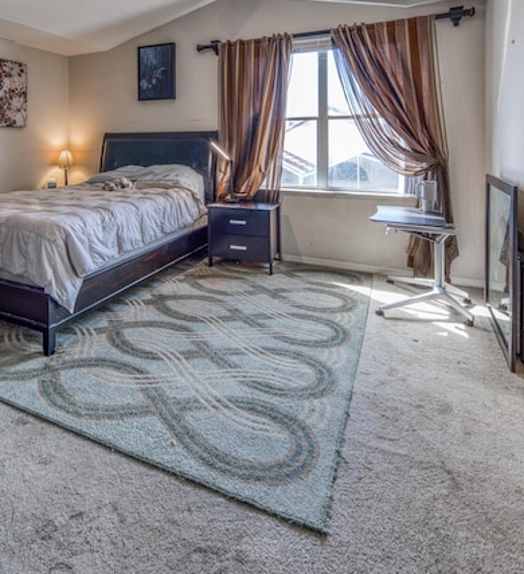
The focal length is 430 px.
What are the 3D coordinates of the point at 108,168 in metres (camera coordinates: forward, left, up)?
(4.72, 1.80, 1.39)

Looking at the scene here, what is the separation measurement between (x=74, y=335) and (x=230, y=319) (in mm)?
1018

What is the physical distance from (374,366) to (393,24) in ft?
9.58

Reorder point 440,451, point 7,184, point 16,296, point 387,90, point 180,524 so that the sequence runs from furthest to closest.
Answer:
point 7,184 > point 387,90 > point 16,296 > point 440,451 > point 180,524

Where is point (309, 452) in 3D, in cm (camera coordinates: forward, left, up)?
(183, -17, -62)

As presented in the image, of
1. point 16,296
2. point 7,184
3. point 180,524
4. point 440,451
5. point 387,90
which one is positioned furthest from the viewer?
point 7,184

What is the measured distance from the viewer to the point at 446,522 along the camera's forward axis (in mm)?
1562

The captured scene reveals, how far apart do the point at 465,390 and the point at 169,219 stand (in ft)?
7.92

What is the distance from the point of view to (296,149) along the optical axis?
4299mm

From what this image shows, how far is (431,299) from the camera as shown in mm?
3263

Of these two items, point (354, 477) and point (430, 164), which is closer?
point (354, 477)

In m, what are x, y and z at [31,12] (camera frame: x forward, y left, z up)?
(3.44, 2.12, 2.52)

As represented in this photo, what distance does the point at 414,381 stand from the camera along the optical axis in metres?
2.38

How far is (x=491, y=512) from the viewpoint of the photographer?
1.61 m

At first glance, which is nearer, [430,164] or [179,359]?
[179,359]

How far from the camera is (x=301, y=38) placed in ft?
12.8

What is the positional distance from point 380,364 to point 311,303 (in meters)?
0.94

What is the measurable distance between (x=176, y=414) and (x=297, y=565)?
2.63 feet

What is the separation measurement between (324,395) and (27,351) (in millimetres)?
1663

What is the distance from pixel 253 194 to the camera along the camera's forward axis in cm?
431

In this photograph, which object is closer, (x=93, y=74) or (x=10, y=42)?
(x=10, y=42)

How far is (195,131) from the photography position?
176 inches

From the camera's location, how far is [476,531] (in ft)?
5.05
